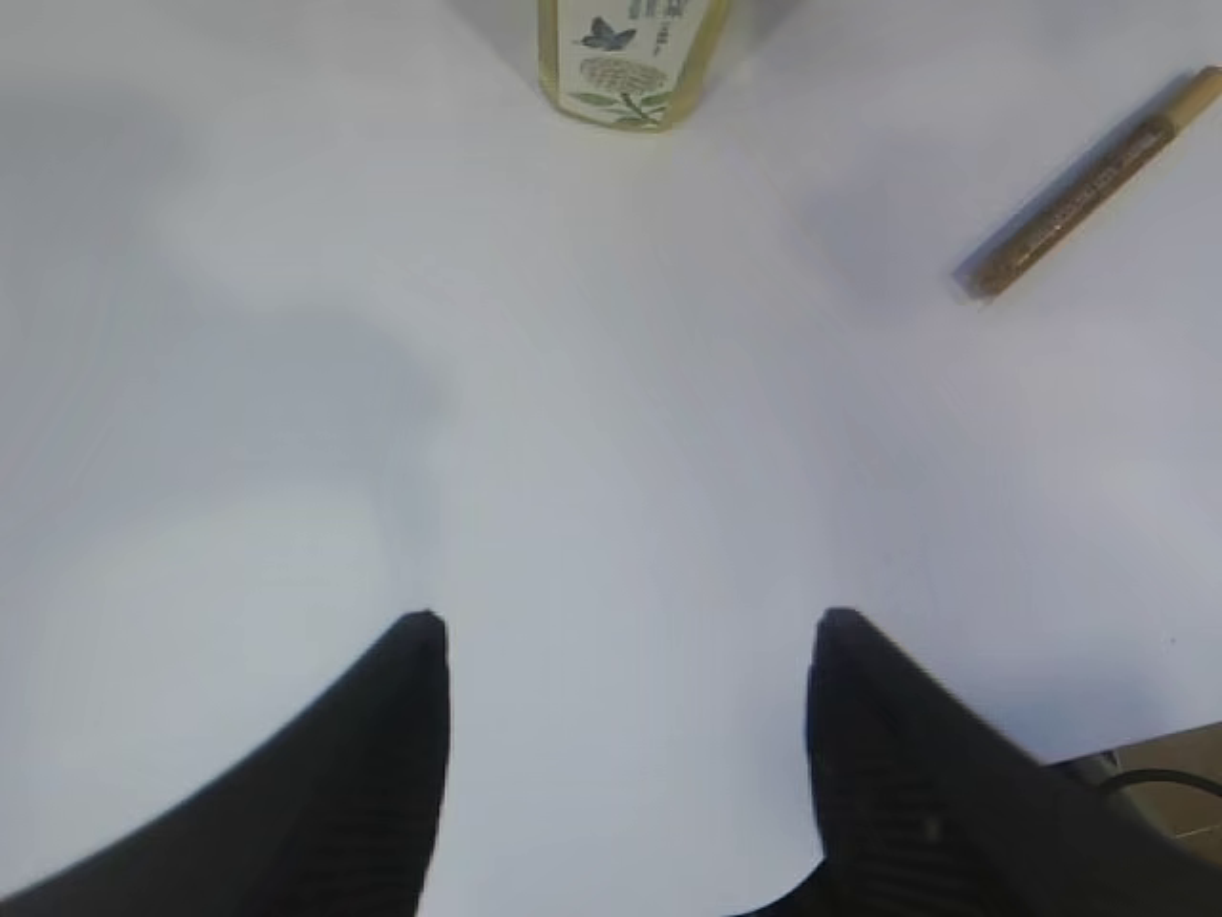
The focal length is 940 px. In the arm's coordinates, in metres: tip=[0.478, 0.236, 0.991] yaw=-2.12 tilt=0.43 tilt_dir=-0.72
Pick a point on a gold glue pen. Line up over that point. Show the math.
Gold glue pen: at (1104, 176)
Going straight down, the gripper lands at: (572, 552)
Offset right in the image: about 0.194 m
Offset up in the image: about 0.139 m
Image right, in the arm's axes = (cos(yaw), sin(yaw)) = (cos(-2.12), sin(-2.12)) = (-0.522, -0.853)
Image up, in the arm's axes = (-sin(yaw), cos(yaw)) = (0.853, -0.522)
Move = offset right * image right + offset up * image up = 0.194 * (-0.522, -0.853) + 0.139 * (0.853, -0.522) = (0.017, -0.238) m
Target = tip + move = (0.478, 0.236) + (0.017, -0.238) = (0.495, -0.002) m
Distance to move = sqrt(0.017^2 + (-0.238)^2) = 0.239 m
Lined up before moving (within 0.02 m)? 0.239 >= 0.02, so no
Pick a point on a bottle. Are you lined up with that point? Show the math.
Bottle: at (621, 62)
Going straight down, the gripper lands at: (572, 552)
Offset right in the image: about 0.011 m
Offset up in the image: about 0.152 m
Image right, in the arm's axes = (cos(yaw), sin(yaw)) = (cos(-2.12), sin(-2.12)) = (-0.522, -0.853)
Image up, in the arm's axes = (-sin(yaw), cos(yaw)) = (0.853, -0.522)
Move = offset right * image right + offset up * image up = 0.011 * (-0.522, -0.853) + 0.152 * (0.853, -0.522) = (0.124, -0.089) m
Target = tip + move = (0.478, 0.236) + (0.124, -0.089) = (0.602, 0.147) m
Distance to move = sqrt(0.124^2 + (-0.089)^2) = 0.153 m
Lined up (within 0.02 m)? 0.153 >= 0.02, so no
